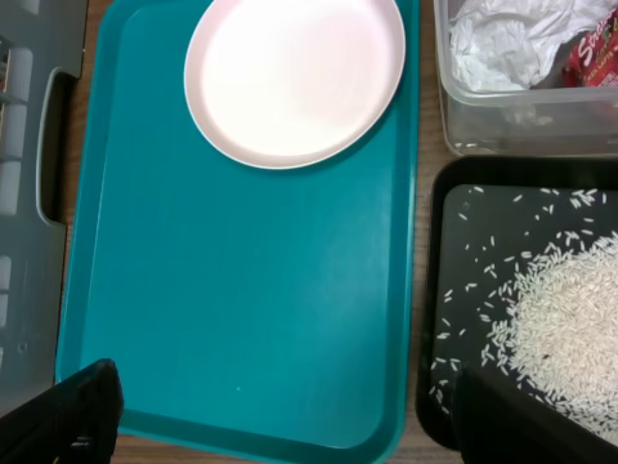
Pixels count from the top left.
Operator: Which is the more faraway one, the spot at (x=483, y=75) or the spot at (x=504, y=414)? Reply in plain English.
Robot: The spot at (x=483, y=75) is further.
Operator: If I'm looking through this camera, how far away is the spot at (x=462, y=161)? No need to be exact. Reply in plain English.
Robot: 30 cm or so.
Operator: how much farther is the spot at (x=120, y=174) compared to the spot at (x=537, y=179)
No need to be exact. Reply in plain English.
Robot: It's 9 cm farther away.
Operator: Checking: how far is the spot at (x=366, y=36) from my camera right now? No need to be exact. Reply in plain English.
Robot: It's roughly 34 cm from the lens.
Operator: what depth is the spot at (x=447, y=107) at
No need to be exact. Reply in plain English.
Robot: Around 30 cm.
Operator: What's the length of the vector from the spot at (x=120, y=174) to the spot at (x=447, y=107)? No need to be exact. Reply in plain English.
Robot: Roughly 29 cm in a straight line.
Operator: Distance of the spot at (x=537, y=179) relative to the spot at (x=366, y=36)? No need to be exact. Reply in plain English.
Robot: About 17 cm, straight-line.
